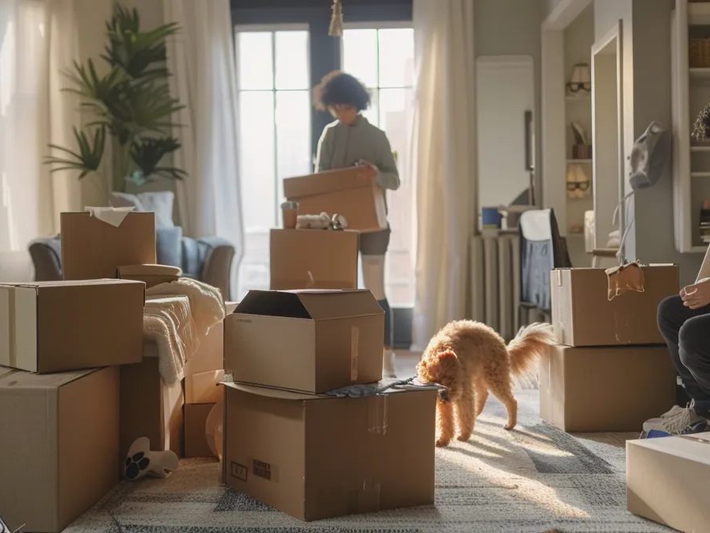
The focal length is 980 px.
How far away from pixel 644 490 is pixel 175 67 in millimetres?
4485

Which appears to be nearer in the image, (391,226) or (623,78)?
(623,78)

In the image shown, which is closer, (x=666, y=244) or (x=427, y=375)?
(x=427, y=375)

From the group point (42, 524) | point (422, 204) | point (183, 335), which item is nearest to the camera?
point (42, 524)

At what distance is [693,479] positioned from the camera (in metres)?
2.03

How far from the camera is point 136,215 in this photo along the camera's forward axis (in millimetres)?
3361

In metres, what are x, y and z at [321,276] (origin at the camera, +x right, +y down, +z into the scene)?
(-0.13, 0.04, 3.89)

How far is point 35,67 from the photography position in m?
6.00

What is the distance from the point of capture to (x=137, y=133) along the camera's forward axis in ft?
19.4

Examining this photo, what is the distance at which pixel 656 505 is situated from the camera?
218 cm

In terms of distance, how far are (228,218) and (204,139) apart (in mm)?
494

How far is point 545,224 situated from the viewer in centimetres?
480

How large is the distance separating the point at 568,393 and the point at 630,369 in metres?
0.23

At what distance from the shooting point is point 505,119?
19.7ft

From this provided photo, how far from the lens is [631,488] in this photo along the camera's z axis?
227 centimetres

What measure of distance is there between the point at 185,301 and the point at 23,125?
11.3ft

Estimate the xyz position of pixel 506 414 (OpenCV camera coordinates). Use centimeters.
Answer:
(58, 57, 372)

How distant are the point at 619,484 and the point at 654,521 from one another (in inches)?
14.2

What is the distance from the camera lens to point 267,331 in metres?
2.41

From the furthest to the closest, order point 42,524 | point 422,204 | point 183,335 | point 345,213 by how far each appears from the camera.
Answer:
point 422,204, point 345,213, point 183,335, point 42,524

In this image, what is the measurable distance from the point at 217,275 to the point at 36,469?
299cm

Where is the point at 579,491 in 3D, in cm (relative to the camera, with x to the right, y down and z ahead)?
(58, 58, 251)

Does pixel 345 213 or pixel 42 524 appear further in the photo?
pixel 345 213
